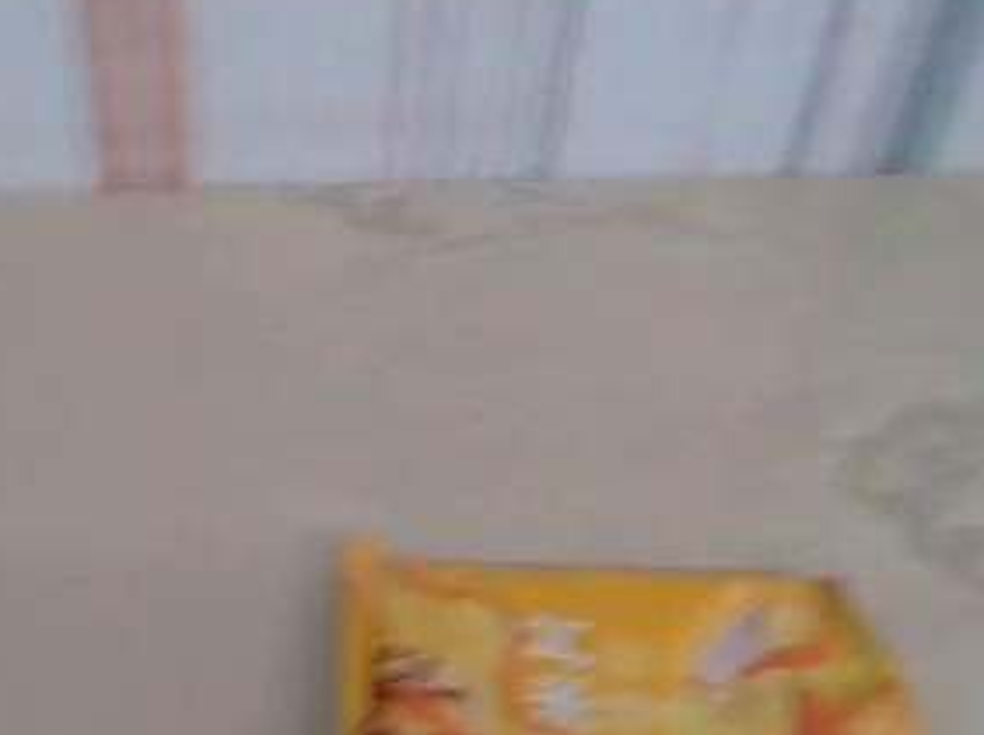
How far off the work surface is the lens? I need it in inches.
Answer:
11.6
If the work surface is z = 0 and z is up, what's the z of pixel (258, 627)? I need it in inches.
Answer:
0.0
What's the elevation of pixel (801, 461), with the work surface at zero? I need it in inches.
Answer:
0.0
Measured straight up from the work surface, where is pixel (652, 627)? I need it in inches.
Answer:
0.7
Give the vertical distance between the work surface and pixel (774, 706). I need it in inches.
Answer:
0.7
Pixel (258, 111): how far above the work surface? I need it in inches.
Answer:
1.2
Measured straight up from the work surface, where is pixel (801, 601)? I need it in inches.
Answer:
0.7
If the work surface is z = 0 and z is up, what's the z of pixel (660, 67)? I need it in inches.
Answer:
1.7
